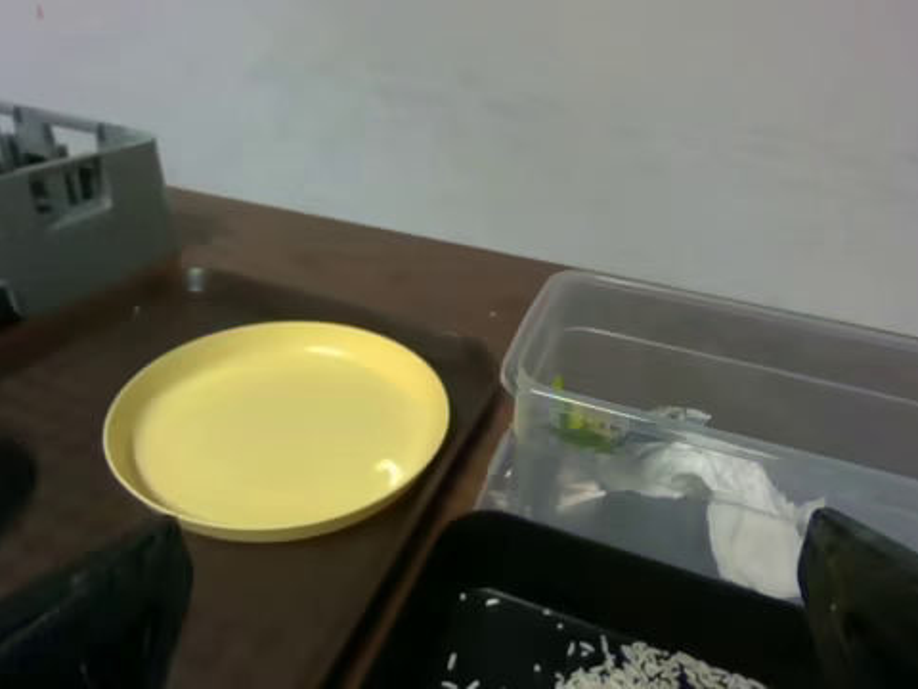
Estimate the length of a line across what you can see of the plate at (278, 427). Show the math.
Physical size ≈ 18.2 cm
Opposite edges: (104, 431), (444, 431)
Apparent size = 444 - 104 = 340 px
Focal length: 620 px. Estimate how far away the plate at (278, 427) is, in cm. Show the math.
Distance = focal length * physical size / apparent size = 620 * 18.2 / 340 = 33.2 cm
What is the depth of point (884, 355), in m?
0.327
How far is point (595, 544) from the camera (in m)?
0.261
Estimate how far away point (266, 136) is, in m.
0.644
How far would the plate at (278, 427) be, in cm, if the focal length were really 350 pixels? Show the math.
Distance = focal length * physical size / apparent size = 350 * 18.2 / 340 = 18.7 cm
